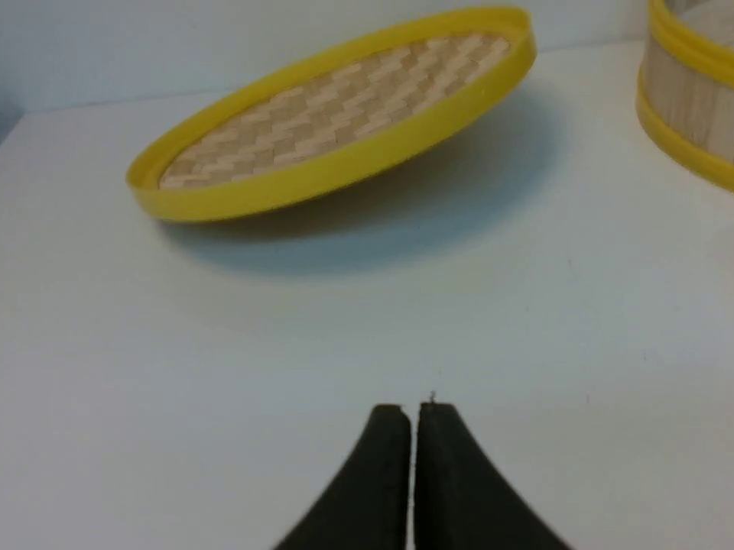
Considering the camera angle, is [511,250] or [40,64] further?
[40,64]

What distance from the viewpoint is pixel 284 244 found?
0.395 meters

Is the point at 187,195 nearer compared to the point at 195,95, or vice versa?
the point at 187,195

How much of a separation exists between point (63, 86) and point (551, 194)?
1.304 ft

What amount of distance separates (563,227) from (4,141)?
0.421 m

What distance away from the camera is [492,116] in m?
0.478

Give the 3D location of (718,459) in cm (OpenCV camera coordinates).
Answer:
(13.5, 7.1, 26.0)

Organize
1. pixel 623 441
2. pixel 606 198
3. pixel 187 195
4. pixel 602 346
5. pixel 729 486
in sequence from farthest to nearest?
pixel 606 198
pixel 187 195
pixel 602 346
pixel 623 441
pixel 729 486

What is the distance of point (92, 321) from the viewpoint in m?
0.364

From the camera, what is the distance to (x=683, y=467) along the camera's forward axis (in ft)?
0.849

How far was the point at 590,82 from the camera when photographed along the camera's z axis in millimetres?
498

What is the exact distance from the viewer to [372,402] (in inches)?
11.81

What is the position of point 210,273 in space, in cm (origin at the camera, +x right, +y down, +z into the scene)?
(-8.5, -0.1, 38.2)

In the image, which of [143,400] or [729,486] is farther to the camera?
[143,400]

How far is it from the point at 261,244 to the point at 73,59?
0.271 m

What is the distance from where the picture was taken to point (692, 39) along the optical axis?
0.372m

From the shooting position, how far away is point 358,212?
0.409m

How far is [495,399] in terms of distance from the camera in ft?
0.962

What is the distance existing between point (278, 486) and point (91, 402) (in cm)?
10.5

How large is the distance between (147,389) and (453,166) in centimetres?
22.7

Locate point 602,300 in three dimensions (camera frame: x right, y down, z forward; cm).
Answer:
(11.4, 1.2, 33.0)

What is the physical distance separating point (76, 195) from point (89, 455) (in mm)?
223

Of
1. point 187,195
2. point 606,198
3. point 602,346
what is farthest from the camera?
point 606,198
